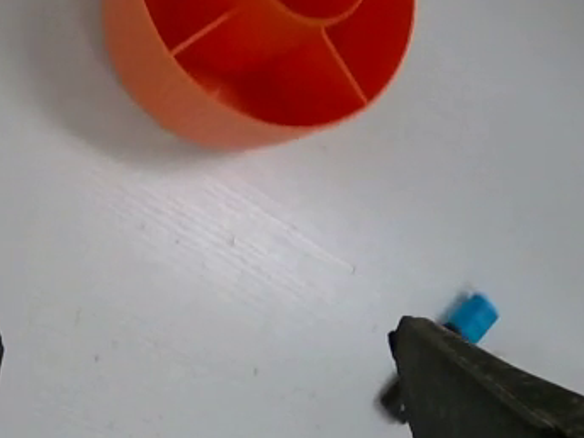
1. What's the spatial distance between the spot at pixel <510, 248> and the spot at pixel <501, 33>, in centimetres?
About 15.9 cm, straight-line.
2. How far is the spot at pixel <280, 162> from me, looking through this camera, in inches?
Approximately 16.5 in.
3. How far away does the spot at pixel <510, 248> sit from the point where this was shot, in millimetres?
The camera is 505 mm from the spot at pixel <510, 248>.
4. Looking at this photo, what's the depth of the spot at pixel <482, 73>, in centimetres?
Around 50.2 cm.
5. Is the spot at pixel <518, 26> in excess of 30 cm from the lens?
Yes.
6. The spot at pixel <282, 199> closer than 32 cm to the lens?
No.
